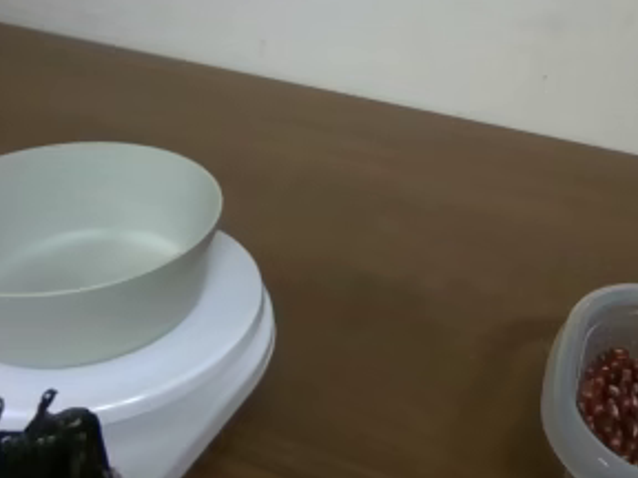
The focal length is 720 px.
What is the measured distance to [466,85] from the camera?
61.4 centimetres

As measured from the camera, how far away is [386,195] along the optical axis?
51.0cm

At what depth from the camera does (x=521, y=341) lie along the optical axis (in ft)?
1.242

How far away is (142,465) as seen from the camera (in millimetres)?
291

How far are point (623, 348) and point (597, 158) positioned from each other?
12.19 inches

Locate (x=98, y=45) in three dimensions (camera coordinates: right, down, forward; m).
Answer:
(-0.213, -0.193, 0.755)

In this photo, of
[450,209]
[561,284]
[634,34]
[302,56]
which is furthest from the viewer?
[302,56]

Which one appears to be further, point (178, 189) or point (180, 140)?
point (180, 140)

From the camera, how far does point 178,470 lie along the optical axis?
0.296m

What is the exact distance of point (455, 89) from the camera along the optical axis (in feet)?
2.037

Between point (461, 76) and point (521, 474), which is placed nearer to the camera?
point (521, 474)

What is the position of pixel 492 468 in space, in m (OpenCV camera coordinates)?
(0.076, 0.100, 0.311)

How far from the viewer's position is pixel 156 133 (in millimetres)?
586

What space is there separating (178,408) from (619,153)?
0.430m

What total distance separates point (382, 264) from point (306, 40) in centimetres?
30.0

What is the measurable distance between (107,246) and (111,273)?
1.9cm

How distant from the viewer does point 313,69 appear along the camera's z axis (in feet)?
2.204

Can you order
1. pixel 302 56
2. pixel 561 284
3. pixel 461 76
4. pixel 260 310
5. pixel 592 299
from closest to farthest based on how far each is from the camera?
pixel 592 299 < pixel 260 310 < pixel 561 284 < pixel 461 76 < pixel 302 56

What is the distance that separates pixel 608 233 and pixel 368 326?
0.193 metres

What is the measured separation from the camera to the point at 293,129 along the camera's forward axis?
601 millimetres

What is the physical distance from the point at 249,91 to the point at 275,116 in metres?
0.056

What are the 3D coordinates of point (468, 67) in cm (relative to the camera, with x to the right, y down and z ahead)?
(12.9, -14.9, 60.5)
